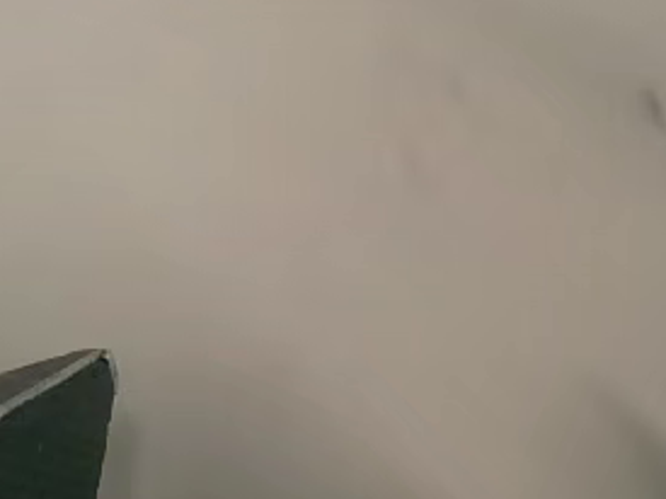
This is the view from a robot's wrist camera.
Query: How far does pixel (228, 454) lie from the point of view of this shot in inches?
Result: 4.7
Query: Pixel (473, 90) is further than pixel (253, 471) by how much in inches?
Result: 2.5
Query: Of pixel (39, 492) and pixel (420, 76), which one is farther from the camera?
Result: pixel (420, 76)
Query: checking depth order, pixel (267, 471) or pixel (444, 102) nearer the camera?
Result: pixel (267, 471)
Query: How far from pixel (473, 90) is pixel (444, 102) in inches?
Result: 0.3
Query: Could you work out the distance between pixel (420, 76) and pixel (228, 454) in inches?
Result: 3.7
